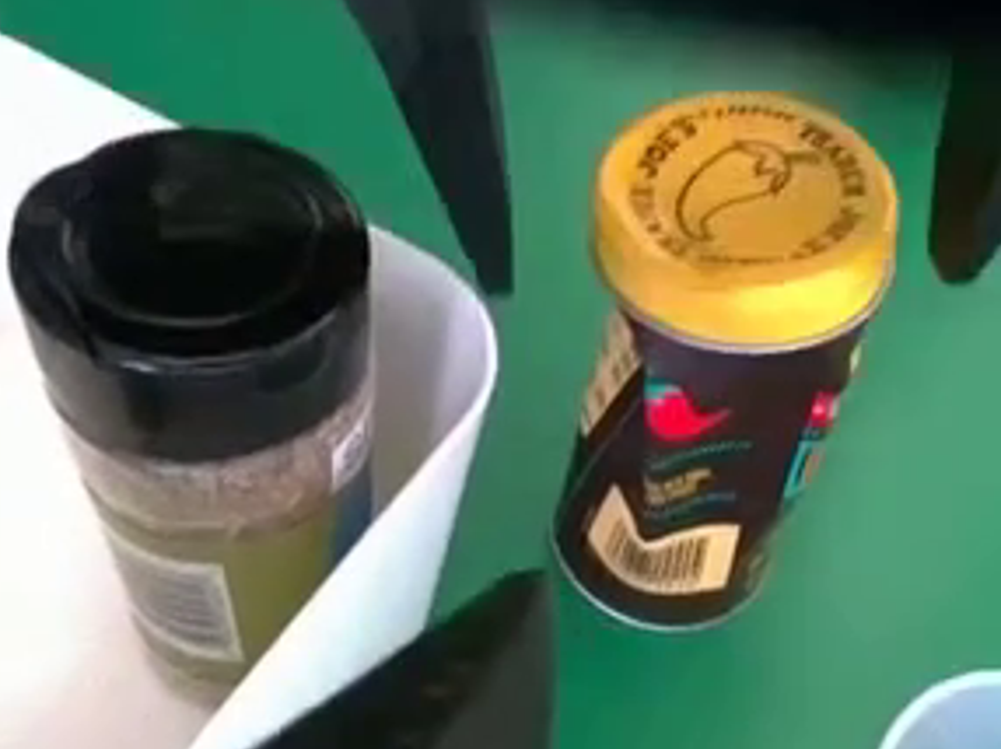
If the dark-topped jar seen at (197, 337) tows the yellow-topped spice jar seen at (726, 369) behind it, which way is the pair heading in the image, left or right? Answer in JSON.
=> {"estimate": "left"}
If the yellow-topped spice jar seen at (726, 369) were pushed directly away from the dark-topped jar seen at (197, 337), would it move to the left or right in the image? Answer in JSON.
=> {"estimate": "right"}
